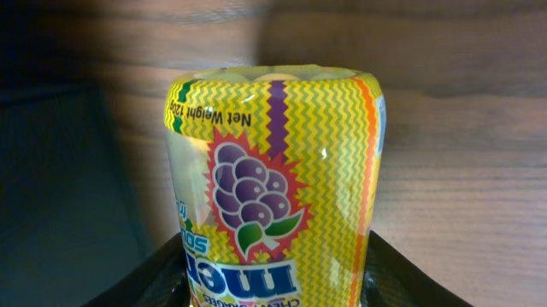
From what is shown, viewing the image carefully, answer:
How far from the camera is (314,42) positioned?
0.104m

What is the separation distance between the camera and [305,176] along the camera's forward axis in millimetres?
61

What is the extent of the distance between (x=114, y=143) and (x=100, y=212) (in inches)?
1.35

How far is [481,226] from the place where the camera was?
4.64 inches

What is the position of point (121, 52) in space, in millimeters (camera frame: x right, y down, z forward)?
(-66, -44, 121)

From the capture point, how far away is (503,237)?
118mm

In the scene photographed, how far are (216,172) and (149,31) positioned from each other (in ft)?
0.282

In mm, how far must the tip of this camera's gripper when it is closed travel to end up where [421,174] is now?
71

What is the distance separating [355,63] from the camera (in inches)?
4.09

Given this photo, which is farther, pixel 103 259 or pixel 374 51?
pixel 103 259

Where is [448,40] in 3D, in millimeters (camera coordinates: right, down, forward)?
(61, -39, 95)

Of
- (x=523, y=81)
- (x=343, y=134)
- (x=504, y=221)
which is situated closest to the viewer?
(x=343, y=134)

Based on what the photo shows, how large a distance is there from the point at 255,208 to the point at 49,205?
0.096 metres

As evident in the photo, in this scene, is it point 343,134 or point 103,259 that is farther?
point 103,259

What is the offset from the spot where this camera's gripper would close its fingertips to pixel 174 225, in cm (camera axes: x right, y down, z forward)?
(-5.4, 0.6, 6.0)

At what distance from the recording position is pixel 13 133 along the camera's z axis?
0.096 meters

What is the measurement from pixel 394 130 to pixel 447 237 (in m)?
0.057

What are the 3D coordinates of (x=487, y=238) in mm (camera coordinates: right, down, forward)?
(94, 38, 119)

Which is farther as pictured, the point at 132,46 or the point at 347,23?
the point at 132,46

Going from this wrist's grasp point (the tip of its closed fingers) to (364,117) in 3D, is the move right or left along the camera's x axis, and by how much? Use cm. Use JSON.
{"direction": "right", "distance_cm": 2.1}

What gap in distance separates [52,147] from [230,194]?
0.092m

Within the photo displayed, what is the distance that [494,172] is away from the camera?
4.27 inches

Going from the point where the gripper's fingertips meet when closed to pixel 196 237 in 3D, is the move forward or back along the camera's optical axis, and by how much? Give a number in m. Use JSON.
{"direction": "back", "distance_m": 0.027}

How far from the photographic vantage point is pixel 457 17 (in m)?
0.092

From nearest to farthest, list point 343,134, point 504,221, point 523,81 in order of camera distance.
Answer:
point 343,134
point 523,81
point 504,221

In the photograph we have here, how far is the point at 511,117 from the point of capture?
0.327 ft

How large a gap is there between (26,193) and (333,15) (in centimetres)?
12.9
